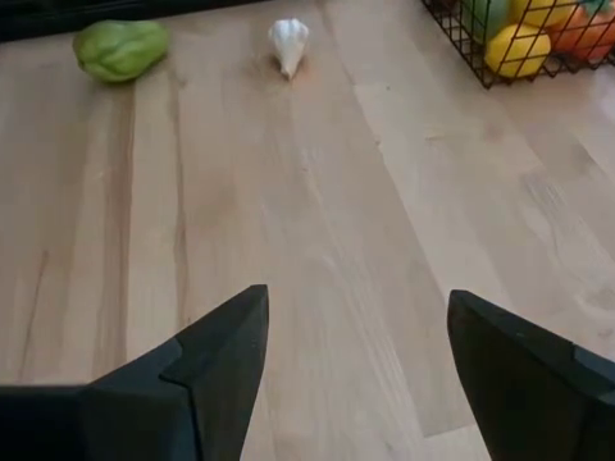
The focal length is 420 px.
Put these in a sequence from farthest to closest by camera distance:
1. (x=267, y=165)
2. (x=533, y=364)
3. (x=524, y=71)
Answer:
(x=524, y=71)
(x=267, y=165)
(x=533, y=364)

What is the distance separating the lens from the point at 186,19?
55.5 cm

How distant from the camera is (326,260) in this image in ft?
1.089

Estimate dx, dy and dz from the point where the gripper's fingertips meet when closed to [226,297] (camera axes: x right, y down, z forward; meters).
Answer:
(-0.077, 0.032, 0.211)

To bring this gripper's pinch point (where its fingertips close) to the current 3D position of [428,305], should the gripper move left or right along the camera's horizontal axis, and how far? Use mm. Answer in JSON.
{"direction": "right", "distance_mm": 75}

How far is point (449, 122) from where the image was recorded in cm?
41.3

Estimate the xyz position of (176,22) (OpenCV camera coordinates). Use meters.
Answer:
(-0.174, -0.276, 0.555)

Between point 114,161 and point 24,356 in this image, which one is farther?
point 114,161

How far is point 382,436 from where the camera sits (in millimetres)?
257

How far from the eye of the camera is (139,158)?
412 mm

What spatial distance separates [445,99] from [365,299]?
24.9 cm

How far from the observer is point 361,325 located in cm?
29.8

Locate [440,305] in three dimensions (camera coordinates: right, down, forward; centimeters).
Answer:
(9.9, 5.6, 30.3)

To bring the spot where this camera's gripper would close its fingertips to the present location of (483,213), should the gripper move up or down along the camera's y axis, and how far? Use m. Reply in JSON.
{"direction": "up", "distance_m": 0.034}

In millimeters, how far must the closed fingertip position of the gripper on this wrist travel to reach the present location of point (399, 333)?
199

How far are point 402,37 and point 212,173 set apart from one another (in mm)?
296

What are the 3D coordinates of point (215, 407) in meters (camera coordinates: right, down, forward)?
(-0.015, 0.029, 0.068)

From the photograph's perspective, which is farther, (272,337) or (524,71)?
(524,71)

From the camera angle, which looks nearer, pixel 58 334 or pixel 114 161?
pixel 58 334

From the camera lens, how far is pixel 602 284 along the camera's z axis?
0.302 meters

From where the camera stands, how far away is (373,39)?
504mm

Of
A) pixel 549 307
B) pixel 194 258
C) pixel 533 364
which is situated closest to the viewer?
pixel 533 364

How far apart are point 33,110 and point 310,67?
31.1 centimetres

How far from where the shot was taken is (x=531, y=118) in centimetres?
40.8

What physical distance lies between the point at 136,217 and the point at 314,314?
0.603 ft

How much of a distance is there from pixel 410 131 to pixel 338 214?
0.411ft

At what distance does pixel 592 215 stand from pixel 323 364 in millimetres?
257
